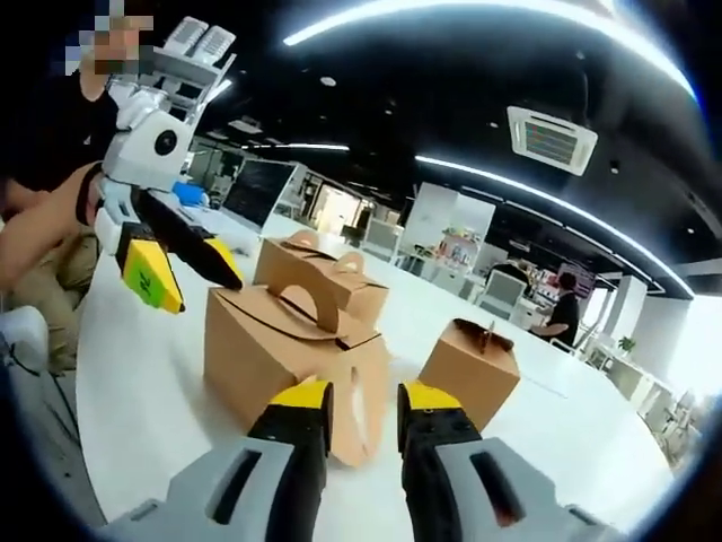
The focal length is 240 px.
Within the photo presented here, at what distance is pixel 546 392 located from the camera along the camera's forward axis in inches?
12.66

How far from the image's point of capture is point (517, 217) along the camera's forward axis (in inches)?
173.71

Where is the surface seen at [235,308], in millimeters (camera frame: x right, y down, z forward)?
(-81, 23, 130)

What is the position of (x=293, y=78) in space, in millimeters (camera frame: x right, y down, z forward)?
(-1040, -2826, 2488)

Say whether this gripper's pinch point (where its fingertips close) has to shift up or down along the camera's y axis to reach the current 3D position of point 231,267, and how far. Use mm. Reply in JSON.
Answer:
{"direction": "up", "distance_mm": 59}

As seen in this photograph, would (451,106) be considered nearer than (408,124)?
Yes

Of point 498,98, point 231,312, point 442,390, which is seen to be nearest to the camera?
point 231,312

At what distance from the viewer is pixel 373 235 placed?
2857mm

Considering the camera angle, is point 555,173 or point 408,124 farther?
point 408,124

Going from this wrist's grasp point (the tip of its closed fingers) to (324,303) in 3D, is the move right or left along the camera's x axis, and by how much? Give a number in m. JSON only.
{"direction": "left", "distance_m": 0.036}

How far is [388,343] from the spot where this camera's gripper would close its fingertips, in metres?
0.23

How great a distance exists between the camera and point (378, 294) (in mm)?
314

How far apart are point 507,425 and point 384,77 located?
3.15 meters

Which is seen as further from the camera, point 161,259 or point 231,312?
point 231,312

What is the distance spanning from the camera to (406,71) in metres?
1.89

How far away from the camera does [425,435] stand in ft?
0.21

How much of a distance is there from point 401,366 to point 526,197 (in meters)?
4.82

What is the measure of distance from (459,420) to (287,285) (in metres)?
0.13

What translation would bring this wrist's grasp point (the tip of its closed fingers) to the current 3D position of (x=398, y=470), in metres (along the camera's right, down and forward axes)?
(0.014, 0.096, 0.006)

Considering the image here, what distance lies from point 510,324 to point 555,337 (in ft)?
4.57

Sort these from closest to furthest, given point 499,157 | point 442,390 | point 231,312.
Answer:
point 231,312 → point 442,390 → point 499,157

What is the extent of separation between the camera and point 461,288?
9.649 feet

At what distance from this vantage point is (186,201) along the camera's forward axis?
805mm

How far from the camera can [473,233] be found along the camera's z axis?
3.64 m

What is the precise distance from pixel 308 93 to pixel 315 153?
1.88 m

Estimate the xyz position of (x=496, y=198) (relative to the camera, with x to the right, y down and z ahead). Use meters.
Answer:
(2.834, -1.597, 4.378)

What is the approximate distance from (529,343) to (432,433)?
81.9 cm
